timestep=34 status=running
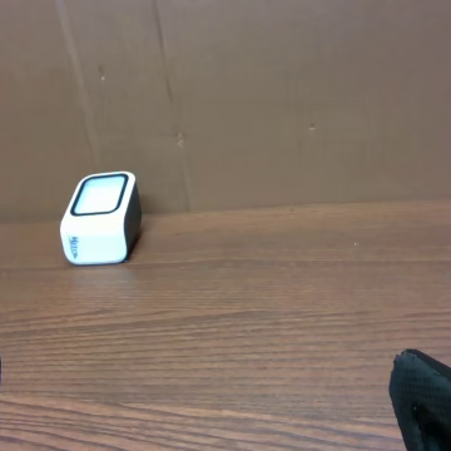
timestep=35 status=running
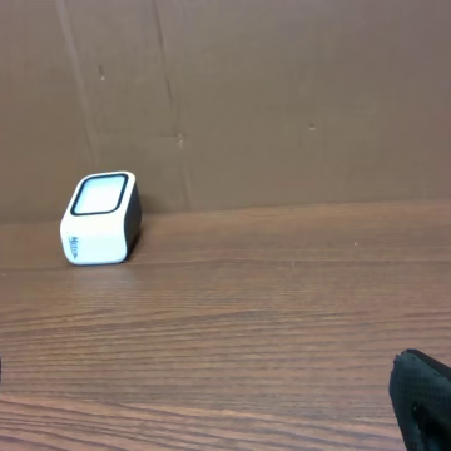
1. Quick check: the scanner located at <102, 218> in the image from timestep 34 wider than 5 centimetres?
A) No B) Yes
B)
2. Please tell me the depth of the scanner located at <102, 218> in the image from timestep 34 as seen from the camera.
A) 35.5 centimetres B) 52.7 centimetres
B)
